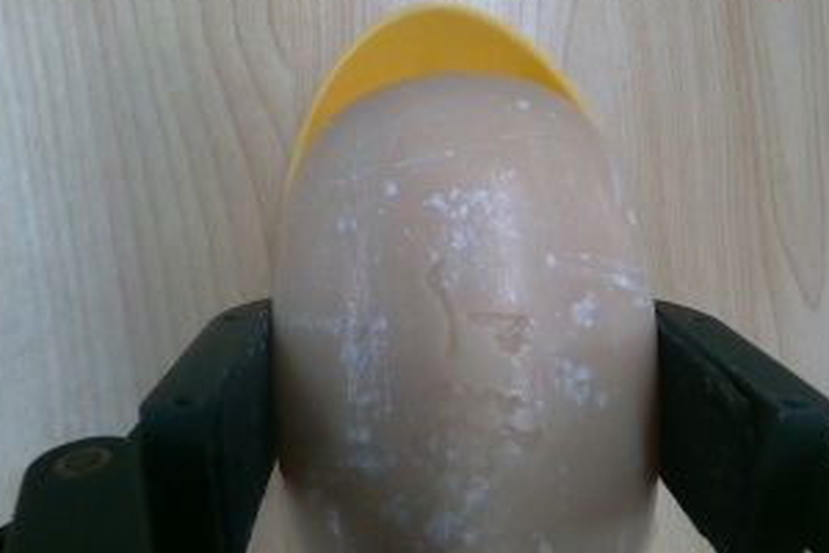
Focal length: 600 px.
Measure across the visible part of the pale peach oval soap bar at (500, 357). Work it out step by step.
Actual size ~ 4.9 cm
Opposite edges: (274, 362), (653, 355)
Apparent size = sqrt((653 - 274)**2 + (362 - 355)**2) = 379 px
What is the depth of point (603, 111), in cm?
18.3
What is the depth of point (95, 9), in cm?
17.0
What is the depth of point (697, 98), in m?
0.18
